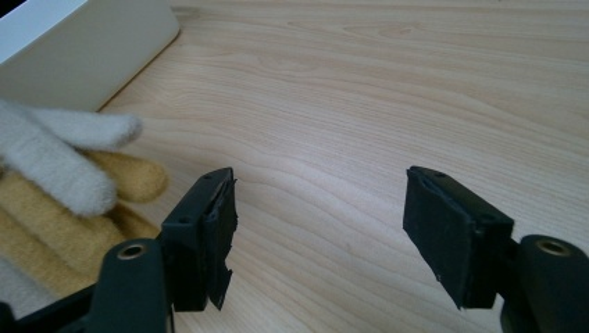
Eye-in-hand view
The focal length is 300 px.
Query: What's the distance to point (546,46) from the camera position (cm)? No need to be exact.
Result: About 21 cm from the camera.
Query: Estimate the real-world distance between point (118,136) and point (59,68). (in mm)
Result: 250 mm or so.
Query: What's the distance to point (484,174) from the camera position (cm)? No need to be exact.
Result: 17 cm from the camera.
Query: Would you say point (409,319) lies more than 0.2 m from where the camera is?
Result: no
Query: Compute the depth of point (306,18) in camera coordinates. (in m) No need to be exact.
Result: It's roughly 0.34 m from the lens.
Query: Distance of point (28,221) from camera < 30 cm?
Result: yes
